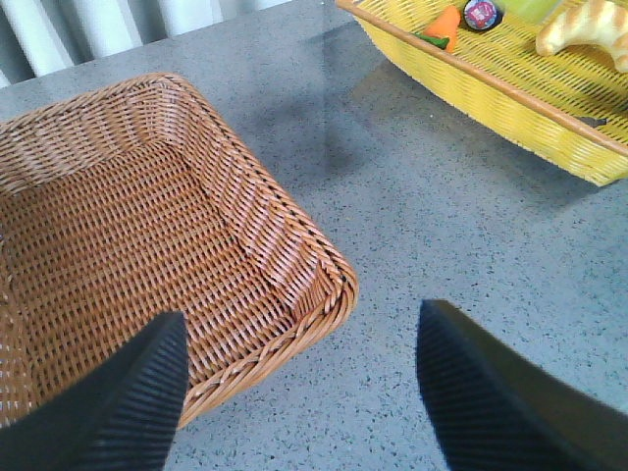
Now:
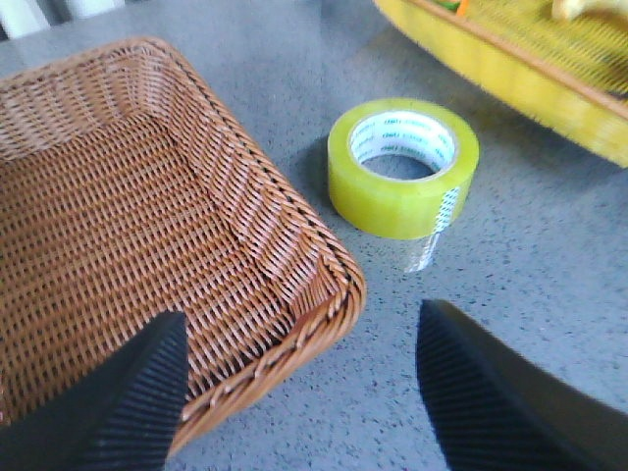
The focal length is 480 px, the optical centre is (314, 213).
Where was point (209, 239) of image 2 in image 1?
[219, 252]
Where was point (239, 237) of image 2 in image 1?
[247, 250]
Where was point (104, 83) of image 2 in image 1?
[125, 114]
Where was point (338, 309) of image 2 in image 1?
[333, 305]
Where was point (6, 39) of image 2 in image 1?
[33, 77]
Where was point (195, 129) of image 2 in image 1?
[207, 154]
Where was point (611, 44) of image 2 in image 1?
[591, 76]
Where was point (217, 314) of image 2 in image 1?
[226, 317]
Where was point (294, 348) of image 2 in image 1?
[294, 337]
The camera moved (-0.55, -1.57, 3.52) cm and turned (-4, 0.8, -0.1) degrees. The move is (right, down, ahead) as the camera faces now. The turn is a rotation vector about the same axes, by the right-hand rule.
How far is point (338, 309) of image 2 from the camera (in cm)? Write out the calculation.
Same point in image 1: (333, 305)
Lens distortion: small
Without the rotation = (333, 305) rotated by (4, -0.8, 0.1) degrees = (326, 271)
Disparity in y = 271 − 309 = -38 px
Pixels from centre = 271 − 213 = 58 px
Depth = (focal length × move down − pixels from centre × move ahead) / disparity = (480 × (-1.57) − 58 × 3.52) / (-38) = (-753.6 − 204.16) / (-38) = -957.76 / (-38) = 25.2 cm
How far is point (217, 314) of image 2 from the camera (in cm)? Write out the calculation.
Same point in image 1: (226, 317)
Lens distortion: small
Without the rotation = (226, 317) rotated by (4, -0.8, 0.1) degrees = (220, 282)
Disparity in y = 282 − 314 = -32 px
Pixels from centre = 282 − 213 = 69 px
Depth = (focal length × move down − pixels from centre × move ahead) / disparity = (480 × (-1.57) − 69 × 3.52) / (-32) = (-753.6 − 242.88) / (-32) = -996.48 / (-32) = 31.1 cm
